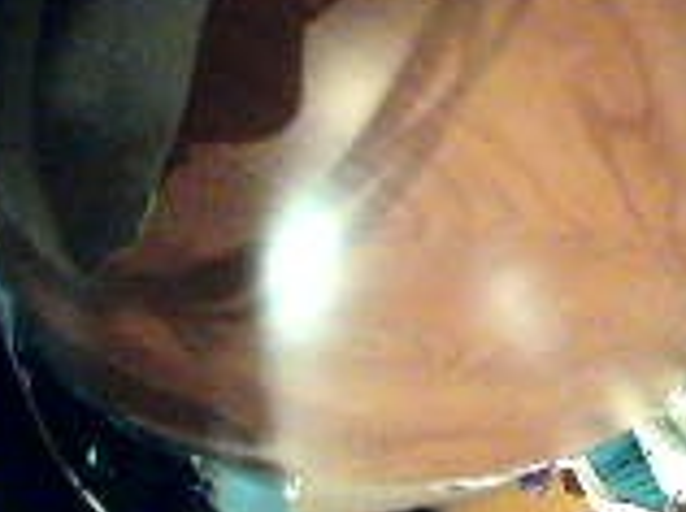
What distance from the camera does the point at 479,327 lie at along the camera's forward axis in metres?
0.14

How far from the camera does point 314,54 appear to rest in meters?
0.07

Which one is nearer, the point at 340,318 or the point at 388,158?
the point at 388,158

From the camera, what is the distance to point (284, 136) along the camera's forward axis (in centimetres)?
8.9

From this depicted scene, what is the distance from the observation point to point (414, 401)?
0.19 meters

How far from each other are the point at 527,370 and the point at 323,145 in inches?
6.75

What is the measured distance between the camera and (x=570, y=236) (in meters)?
0.11

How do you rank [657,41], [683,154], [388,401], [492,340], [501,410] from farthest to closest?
[501,410] > [388,401] > [492,340] > [683,154] > [657,41]

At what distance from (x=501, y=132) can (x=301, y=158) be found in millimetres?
56

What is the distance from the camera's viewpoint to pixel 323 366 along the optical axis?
0.16 m

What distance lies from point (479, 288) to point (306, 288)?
0.06 m

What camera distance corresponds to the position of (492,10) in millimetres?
61

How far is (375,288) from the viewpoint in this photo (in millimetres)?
124

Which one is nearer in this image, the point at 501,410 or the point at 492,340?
the point at 492,340

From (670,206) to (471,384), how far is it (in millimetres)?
146

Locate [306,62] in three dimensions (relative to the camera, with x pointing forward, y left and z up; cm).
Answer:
(7.6, 1.3, 4.3)

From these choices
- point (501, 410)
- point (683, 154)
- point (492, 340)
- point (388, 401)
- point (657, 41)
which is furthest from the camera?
point (501, 410)

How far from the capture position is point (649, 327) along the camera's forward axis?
0.566ft

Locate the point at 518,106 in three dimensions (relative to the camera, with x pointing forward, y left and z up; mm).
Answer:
(76, -46, 41)

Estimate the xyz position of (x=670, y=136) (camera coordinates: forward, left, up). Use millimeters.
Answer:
(75, -120, 41)

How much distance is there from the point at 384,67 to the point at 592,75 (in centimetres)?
6.3

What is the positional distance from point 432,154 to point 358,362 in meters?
0.10
